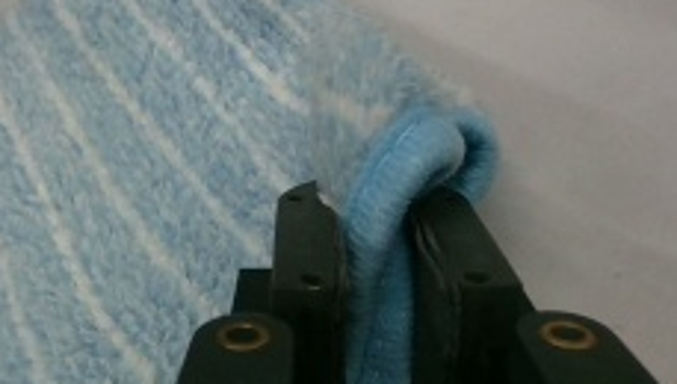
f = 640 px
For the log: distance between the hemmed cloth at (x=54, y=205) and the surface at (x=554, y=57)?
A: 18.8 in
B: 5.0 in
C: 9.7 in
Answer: B
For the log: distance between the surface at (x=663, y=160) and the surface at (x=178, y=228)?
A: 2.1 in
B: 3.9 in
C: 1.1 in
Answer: B
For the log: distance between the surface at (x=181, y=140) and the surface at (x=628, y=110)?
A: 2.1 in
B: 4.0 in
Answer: B
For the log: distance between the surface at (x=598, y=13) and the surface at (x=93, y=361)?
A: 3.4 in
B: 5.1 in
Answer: B
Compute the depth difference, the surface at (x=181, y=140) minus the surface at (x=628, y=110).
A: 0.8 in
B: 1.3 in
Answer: B
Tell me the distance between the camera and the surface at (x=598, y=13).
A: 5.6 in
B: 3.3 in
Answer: A
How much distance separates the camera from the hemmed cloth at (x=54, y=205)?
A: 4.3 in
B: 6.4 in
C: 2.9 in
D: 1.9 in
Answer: B
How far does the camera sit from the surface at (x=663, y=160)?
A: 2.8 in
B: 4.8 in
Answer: B
